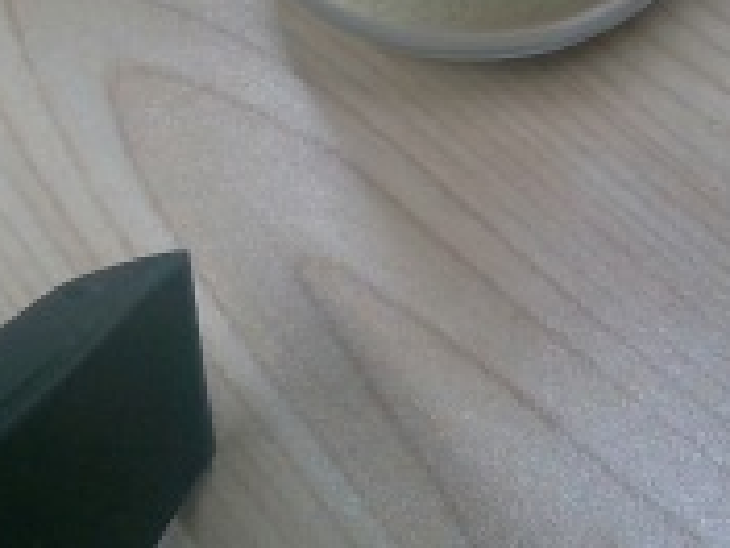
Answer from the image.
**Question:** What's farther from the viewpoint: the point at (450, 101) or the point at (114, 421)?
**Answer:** The point at (450, 101)

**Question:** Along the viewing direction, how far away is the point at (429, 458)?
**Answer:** Around 101 millimetres

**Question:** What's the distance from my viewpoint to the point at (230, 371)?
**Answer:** Around 110 millimetres

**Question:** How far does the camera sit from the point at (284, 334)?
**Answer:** Around 111 millimetres

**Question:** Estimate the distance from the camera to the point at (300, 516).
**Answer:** Around 102 millimetres

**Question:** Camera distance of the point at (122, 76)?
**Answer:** Around 130 millimetres

